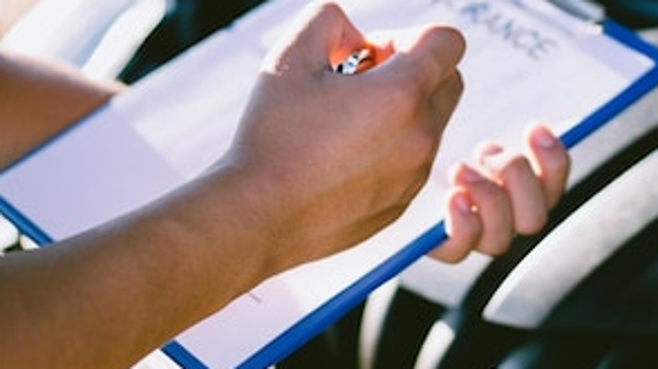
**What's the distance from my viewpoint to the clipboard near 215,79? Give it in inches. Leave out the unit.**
45.1

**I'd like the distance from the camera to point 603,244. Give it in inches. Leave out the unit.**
44.5

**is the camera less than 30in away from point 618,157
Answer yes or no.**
no

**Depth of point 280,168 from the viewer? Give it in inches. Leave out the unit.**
35.8

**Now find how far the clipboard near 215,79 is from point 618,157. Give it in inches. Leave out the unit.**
8.9

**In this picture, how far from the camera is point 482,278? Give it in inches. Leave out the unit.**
45.7

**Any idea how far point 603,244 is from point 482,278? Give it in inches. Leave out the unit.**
2.8

